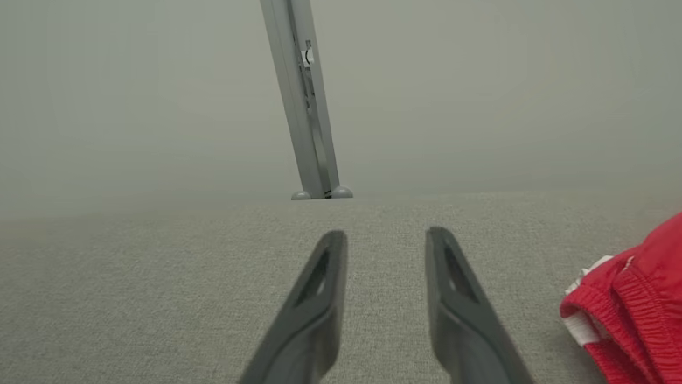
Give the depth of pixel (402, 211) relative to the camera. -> 452 millimetres
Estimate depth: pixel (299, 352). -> 70 millimetres
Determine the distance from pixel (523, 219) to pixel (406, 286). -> 151 millimetres
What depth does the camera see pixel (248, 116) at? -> 776 millimetres
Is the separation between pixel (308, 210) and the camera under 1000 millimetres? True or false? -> true
